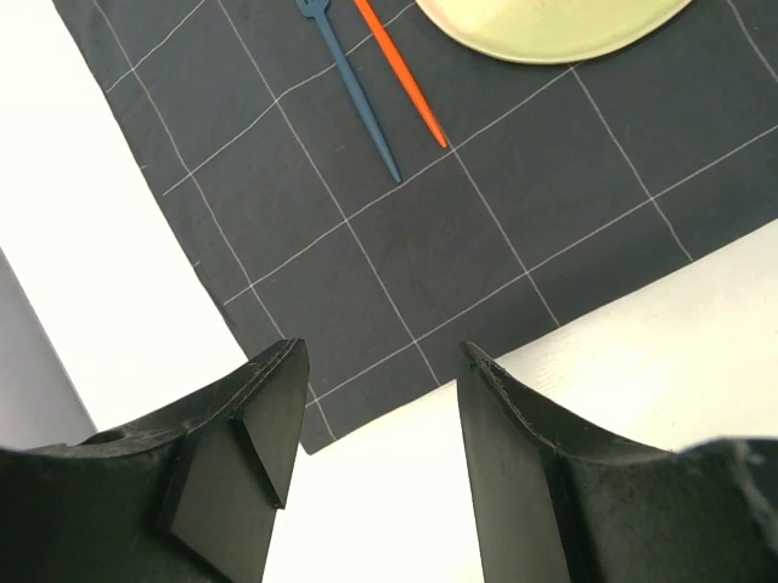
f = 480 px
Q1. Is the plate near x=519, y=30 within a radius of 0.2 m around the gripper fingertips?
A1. no

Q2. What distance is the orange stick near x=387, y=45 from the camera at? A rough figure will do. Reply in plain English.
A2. The scene depth at the orange stick near x=387, y=45 is 0.32 m.

